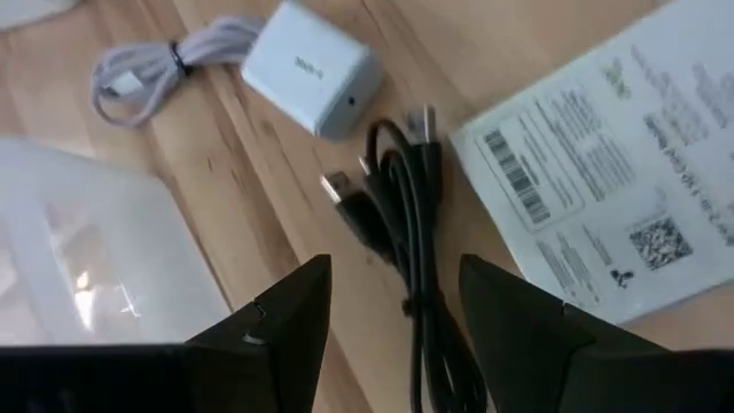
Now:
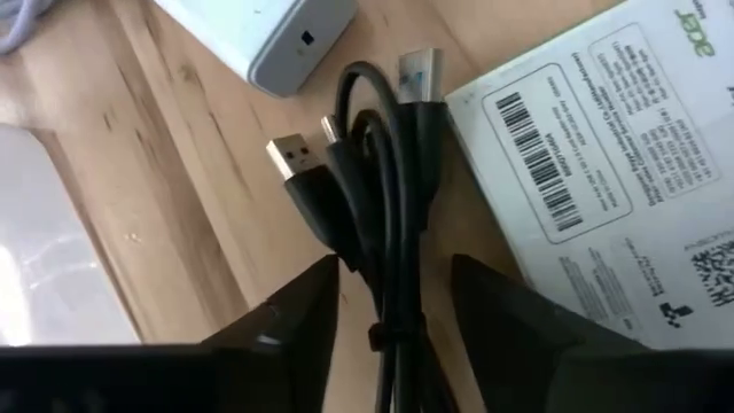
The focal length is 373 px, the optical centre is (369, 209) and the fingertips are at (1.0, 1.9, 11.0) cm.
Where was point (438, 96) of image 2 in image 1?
[435, 138]
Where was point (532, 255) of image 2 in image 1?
[518, 242]
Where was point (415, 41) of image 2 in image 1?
[427, 96]
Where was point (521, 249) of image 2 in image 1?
[509, 238]
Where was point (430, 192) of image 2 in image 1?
[441, 200]
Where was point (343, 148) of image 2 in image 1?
[374, 178]
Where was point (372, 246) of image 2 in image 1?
[399, 242]
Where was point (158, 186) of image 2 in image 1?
[248, 209]
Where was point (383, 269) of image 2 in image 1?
[409, 259]
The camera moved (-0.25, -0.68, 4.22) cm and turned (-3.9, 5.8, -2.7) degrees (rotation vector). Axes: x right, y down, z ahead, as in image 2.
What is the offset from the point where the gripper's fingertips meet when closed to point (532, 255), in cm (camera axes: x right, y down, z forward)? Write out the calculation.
Match in image 1: (518, 242)
Lens distortion: small
Without the rotation = (518, 242) rotated by (3.9, -5.8, 2.7) degrees = (474, 222)
Shift in x = 474 - 532 = -58 px
Pixels from centre = 474 - 369 = 105 px
Depth = (focal length × move right - pixels from centre × move ahead) / shift = (373 × (-0.25) - 105 × 4.22) / (-58) = (-93.25 - 443.1) / (-58) = -536.35 / (-58) = 9.2 cm
Right of the camera = (x - centre x) × depth / focal length = (532 - 369) × 9.2 / 373 = 4.0 cm
Down from the camera = (y - centre y) × depth / focal length = (255 - 209) × 9.2 / 373 = 1.1 cm
From the fingertips = (right, down, depth) - fingertips = (4.0, 1.1, 9.2) - (1.0, 1.9, 11.0) = (3.0, -0.8, -1.8) cm
Between the fingers? maybe
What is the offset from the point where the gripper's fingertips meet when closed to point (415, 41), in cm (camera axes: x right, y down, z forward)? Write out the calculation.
Match in image 1: (427, 96)
Lens distortion: small
Without the rotation = (427, 96) rotated by (3.9, -5.8, 2.7) degrees = (396, 71)
Shift in y = 71 - 41 = 30 px
Pixels from centre = 71 - 209 = -138 px
Depth = (focal length × move down - pixels from centre × move ahead) / shift = (373 × (-0.68) - (-138) × 4.22) / 30 = (-253.64 - (-582.36)) / 30 = 328.72 / 30 = 11.0 cm
Right of the camera = (x - centre x) × depth / focal length = (415 - 369) × 11.0 / 373 = 1.4 cm
Down from the camera = (y - centre y) × depth / focal length = (41 - 209) × 11.0 / 373 = -5.0 cm
From the fingertips = (right, down, depth) - fingertips = (1.4, -5.0, 11.0) - (1.0, 1.9, 11.0) = (0.4, -6.9, 0.0) cm
Between the fingers? no
